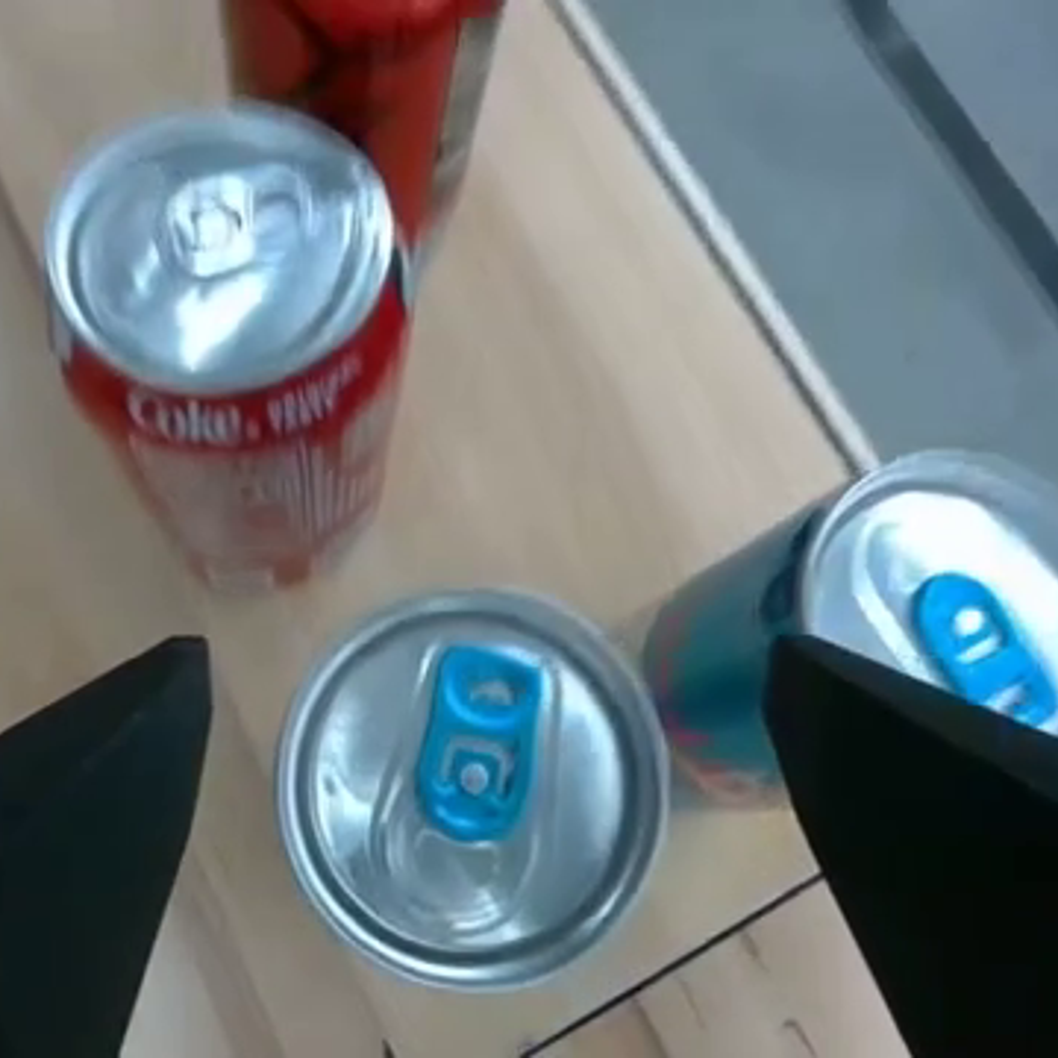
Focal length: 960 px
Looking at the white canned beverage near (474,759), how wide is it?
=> about 0.053 meters
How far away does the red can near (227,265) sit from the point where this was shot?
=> about 0.152 meters
